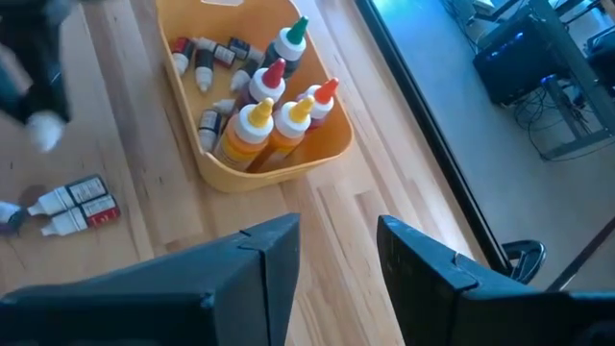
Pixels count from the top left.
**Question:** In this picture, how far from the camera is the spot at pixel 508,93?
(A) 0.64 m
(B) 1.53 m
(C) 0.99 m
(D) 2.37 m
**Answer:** (D) 2.37 m

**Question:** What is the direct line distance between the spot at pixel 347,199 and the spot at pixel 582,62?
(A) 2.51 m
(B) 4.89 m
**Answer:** (A) 2.51 m

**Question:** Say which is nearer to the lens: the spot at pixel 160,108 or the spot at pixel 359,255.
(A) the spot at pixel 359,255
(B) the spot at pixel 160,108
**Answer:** (B) the spot at pixel 160,108

